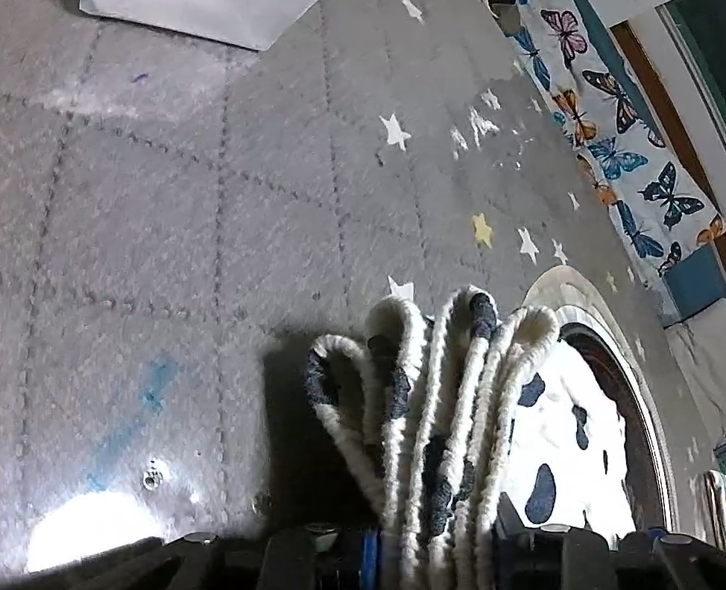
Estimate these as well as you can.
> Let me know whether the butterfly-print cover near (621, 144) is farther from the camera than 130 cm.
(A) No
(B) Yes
B
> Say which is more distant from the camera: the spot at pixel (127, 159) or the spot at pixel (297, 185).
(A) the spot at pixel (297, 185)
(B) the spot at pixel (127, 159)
A
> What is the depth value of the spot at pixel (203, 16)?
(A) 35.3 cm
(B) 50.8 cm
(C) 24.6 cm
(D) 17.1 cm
D
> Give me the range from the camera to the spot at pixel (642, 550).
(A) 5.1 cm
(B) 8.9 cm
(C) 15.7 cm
B
